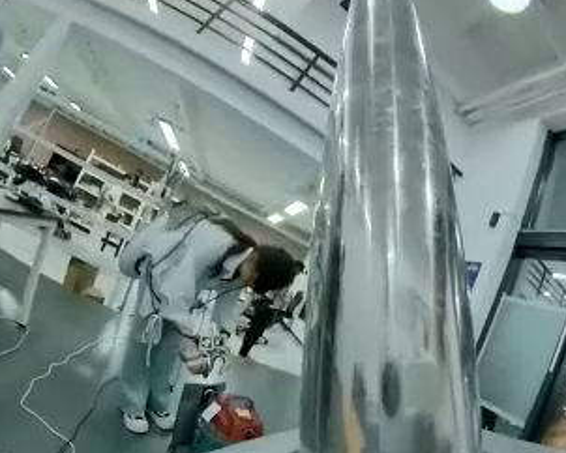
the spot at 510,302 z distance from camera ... 2.5 meters.
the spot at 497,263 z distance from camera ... 2.7 meters.
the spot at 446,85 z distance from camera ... 4.1 meters.
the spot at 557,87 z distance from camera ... 2.6 meters.
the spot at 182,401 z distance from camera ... 1.3 meters.
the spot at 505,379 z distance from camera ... 2.1 meters.
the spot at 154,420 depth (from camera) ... 1.5 meters.
